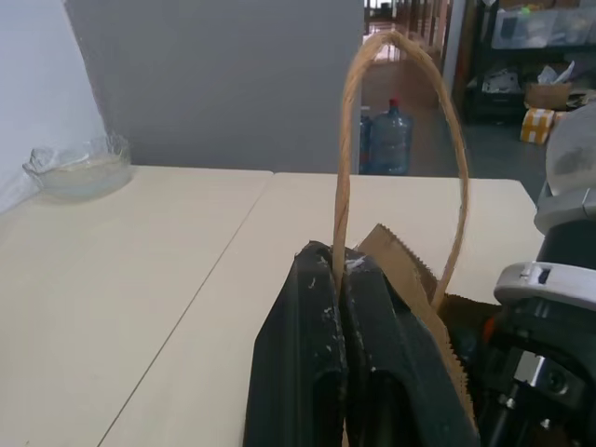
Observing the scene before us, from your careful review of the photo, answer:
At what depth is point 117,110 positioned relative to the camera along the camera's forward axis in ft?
2.544

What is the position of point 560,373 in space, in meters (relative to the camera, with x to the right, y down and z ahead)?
(0.082, 0.047, 0.115)

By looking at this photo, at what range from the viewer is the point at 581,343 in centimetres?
11.7

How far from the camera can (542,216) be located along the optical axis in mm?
185

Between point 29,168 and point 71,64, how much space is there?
0.798ft

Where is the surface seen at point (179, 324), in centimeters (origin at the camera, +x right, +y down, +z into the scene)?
(-11.7, 9.7, 35.7)

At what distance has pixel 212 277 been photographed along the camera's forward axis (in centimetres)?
41.7

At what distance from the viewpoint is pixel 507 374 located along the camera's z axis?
123 millimetres

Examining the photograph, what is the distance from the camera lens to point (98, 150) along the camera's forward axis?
71.8cm

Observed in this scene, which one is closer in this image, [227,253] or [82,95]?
[227,253]

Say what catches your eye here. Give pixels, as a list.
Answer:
- tan cord handle (346, 139)

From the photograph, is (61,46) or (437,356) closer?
(437,356)

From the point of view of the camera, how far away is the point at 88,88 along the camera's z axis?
29.52 inches

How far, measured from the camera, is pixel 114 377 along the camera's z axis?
0.307 meters

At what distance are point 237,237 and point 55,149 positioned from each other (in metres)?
0.459

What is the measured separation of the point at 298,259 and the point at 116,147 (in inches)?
28.94

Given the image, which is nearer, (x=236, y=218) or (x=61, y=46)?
(x=236, y=218)
